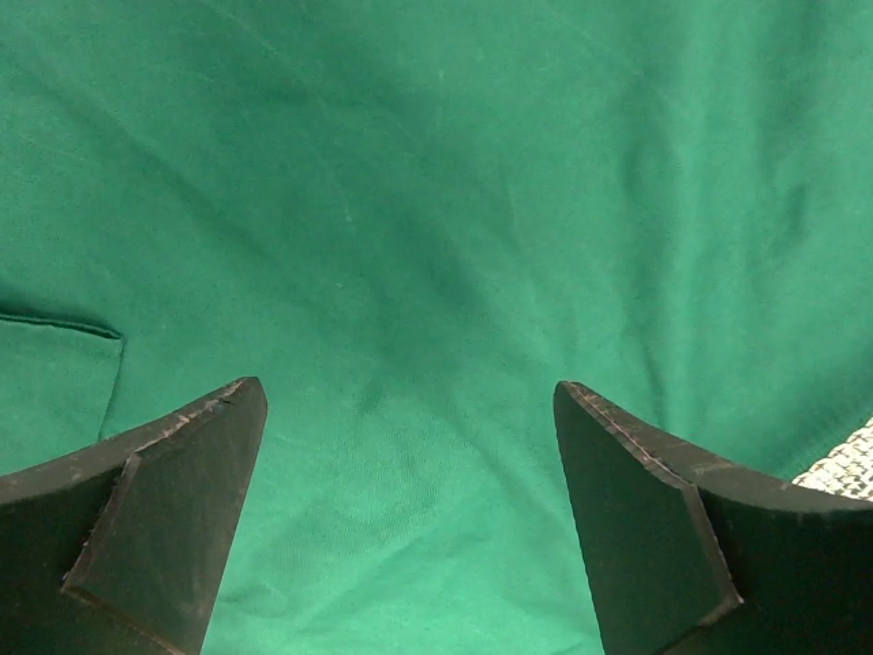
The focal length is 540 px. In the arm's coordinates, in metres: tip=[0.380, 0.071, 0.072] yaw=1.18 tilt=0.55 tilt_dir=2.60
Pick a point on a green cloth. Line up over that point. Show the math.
Green cloth: at (413, 212)
Spot straight below the gripper: (400, 327)
Gap right in the image ≈ 0.005 m
Gap up in the image ≈ 0.043 m
Image right, in the arm's axes = (cos(yaw), sin(yaw)) = (cos(1.18), sin(1.18)) = (0.381, 0.925)
Image up, in the arm's axes = (-sin(yaw), cos(yaw)) = (-0.925, 0.381)
Move = gap right * image right + gap up * image up = 0.005 * (0.381, 0.925) + 0.043 * (-0.925, 0.381) = (-0.038, 0.021) m
Target = tip + move = (0.380, 0.071) + (-0.038, 0.021) = (0.342, 0.092) m
Distance to move = sqrt((-0.038)^2 + 0.021^2) = 0.043 m
Already lined up (within 0.02 m)? 0.043 >= 0.02, so no
